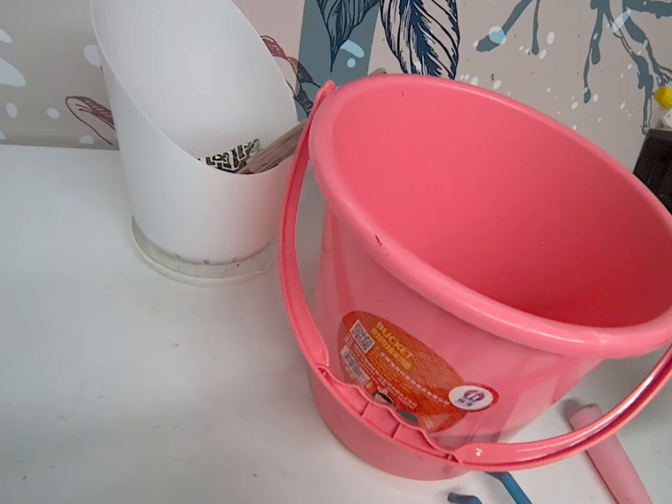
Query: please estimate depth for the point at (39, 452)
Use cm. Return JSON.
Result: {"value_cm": 27.4}
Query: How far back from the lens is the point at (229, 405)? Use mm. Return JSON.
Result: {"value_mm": 311}
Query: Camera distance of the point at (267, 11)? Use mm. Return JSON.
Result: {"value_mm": 489}
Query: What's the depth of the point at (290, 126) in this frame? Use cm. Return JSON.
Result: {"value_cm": 36.1}
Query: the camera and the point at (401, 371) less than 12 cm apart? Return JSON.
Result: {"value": false}
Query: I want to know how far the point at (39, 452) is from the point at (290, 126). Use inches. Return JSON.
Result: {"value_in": 9.8}
